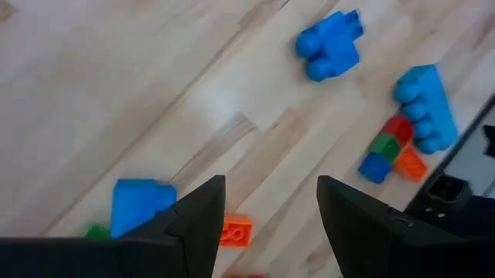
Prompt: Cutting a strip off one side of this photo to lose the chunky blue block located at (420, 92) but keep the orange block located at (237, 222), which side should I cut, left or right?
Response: right

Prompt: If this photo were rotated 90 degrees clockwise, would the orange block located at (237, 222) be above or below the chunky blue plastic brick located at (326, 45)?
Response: above

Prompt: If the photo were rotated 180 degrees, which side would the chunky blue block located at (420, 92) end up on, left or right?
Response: left

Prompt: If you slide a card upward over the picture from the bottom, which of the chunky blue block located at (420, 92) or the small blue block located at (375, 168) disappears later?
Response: the chunky blue block

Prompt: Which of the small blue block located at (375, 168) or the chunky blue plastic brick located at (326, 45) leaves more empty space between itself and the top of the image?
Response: the small blue block

